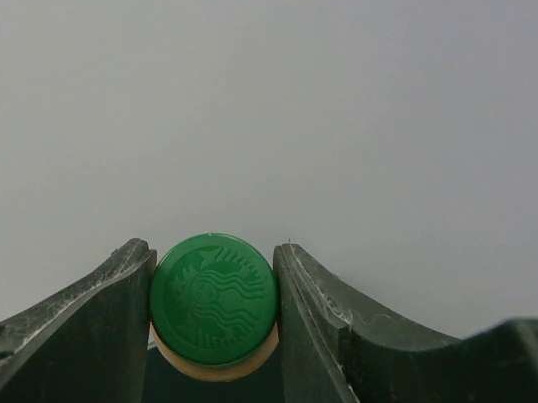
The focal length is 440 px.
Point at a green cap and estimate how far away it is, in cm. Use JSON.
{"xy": [212, 290], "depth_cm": 12.1}
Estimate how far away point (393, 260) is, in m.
0.489
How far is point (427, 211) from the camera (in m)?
0.466
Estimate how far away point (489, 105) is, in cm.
42.4
